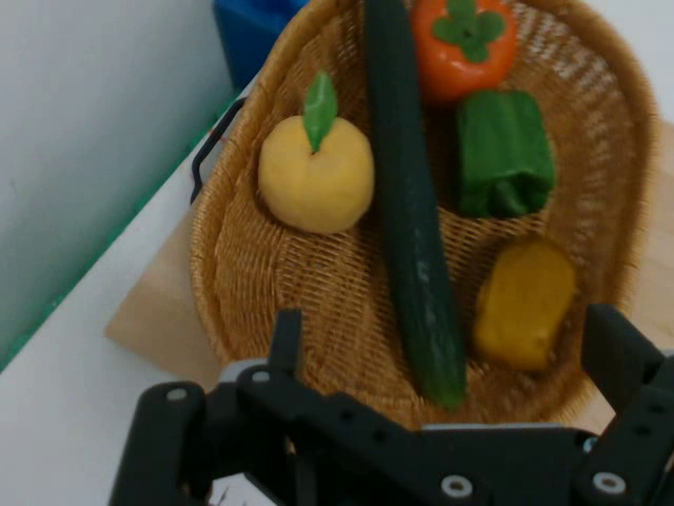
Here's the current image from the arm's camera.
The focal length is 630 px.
depth reading for the orange persimmon seen at <463, 41> (inches): 17.7
the spot at <633, 209> / the long dark cucumber seen at <410, 231> distance (inches): 5.6
the spot at <294, 268> or the yellow pepper seen at <523, 305> in front: yellow pepper seen at <523, 305>
the spot at <438, 163> to the green pepper seen at <504, 154> dist (inches): 2.9
